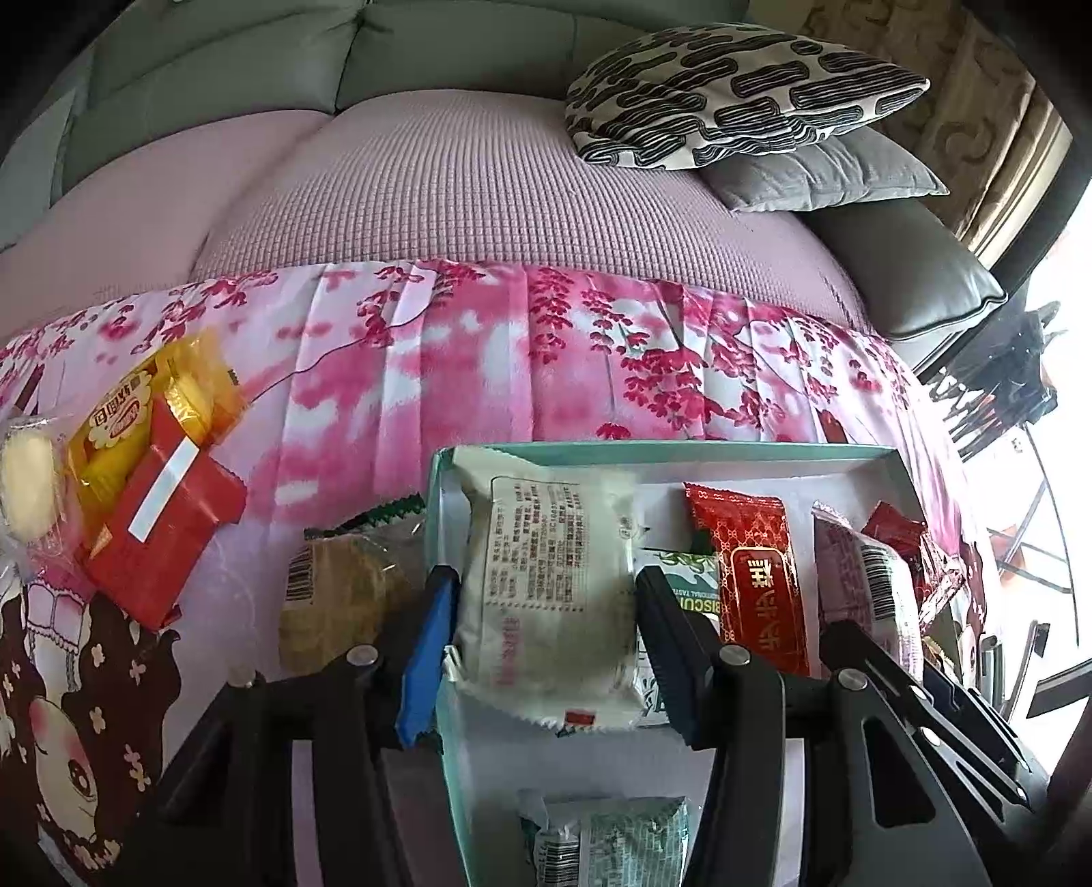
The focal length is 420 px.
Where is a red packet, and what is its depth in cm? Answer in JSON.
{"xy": [749, 528], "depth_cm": 17.8}
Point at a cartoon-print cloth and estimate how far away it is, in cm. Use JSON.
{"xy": [366, 368], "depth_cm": 18.6}
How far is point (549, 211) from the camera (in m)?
0.28
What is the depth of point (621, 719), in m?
0.10
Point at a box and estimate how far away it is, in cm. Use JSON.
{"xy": [495, 756], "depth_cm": 12.1}
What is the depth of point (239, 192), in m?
0.30
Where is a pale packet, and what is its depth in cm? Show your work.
Location: (547, 617)
Opposite edges: (462, 586), (633, 591)
Apparent span = sqrt((633 - 462)^2 + (591 - 586)^2) = 171 px
Physical span: about 4.6 cm
Distance from the camera = focal length * physical span / apparent span = 420 * 4.6 / 171 = 11.3 cm
